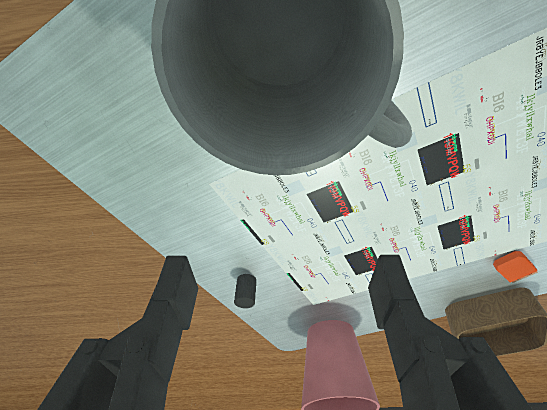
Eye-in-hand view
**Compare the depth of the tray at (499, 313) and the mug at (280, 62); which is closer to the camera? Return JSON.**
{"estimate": "mug"}

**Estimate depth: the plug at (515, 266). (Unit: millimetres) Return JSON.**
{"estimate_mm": 296}

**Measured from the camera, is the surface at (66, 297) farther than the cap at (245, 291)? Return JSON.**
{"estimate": true}

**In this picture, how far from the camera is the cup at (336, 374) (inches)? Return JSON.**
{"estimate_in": 13.0}

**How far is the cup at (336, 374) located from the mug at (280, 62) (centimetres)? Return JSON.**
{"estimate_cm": 32.0}

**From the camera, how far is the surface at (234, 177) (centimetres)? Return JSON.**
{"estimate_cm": 24.2}

